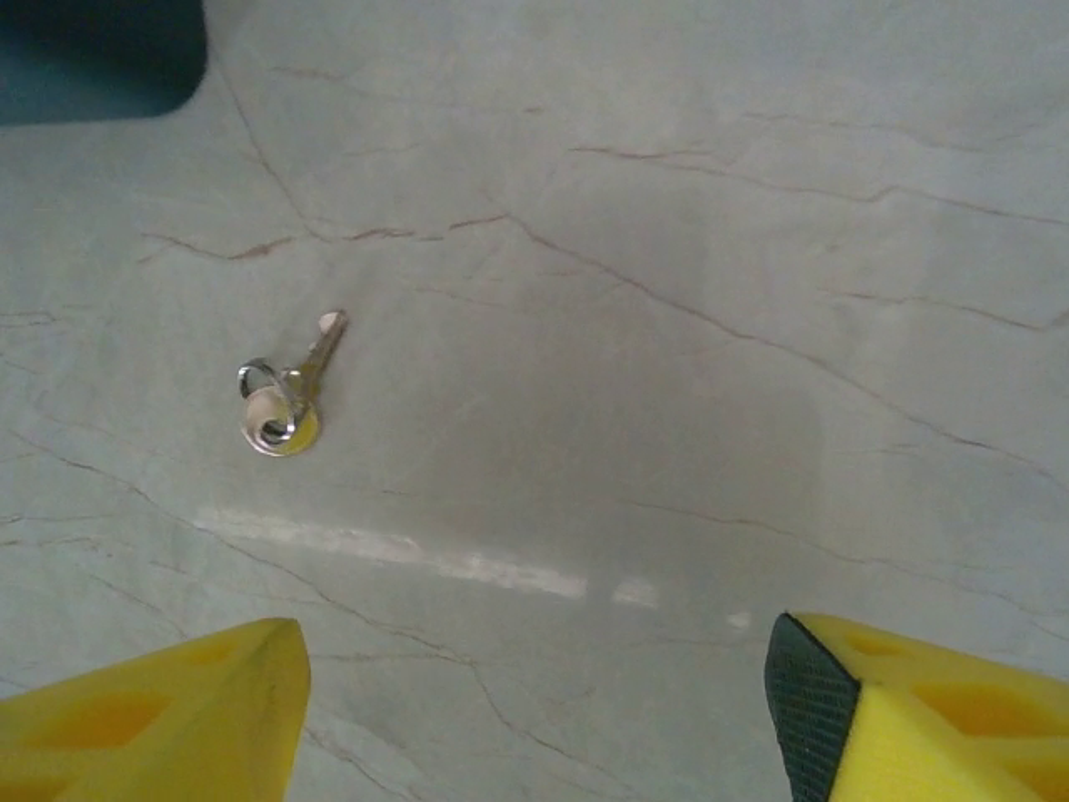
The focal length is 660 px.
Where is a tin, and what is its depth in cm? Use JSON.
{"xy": [82, 60], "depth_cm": 9.3}
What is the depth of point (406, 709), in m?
0.136
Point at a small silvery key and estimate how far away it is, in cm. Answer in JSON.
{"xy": [288, 393], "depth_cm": 12.4}
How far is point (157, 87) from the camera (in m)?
0.108
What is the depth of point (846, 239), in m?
0.106
